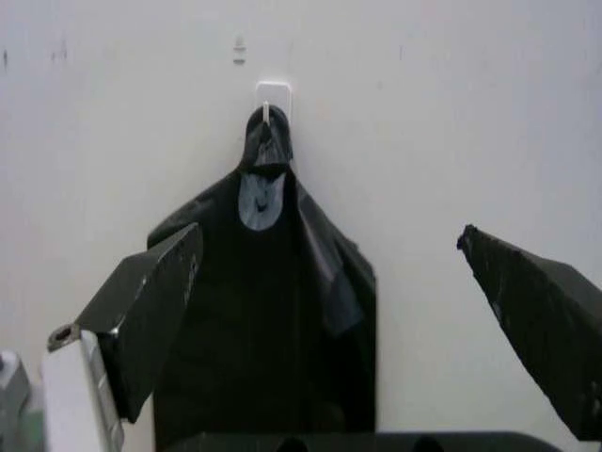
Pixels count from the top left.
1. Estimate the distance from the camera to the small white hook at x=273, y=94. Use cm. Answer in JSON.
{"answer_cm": 40.5}
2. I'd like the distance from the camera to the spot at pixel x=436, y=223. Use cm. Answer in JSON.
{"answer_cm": 38.4}
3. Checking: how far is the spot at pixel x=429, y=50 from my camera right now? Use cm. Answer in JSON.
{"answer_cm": 37.1}
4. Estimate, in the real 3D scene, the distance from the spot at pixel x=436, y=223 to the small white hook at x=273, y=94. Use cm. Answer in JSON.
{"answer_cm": 24.5}
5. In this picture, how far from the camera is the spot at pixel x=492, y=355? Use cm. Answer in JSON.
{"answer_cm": 38.5}
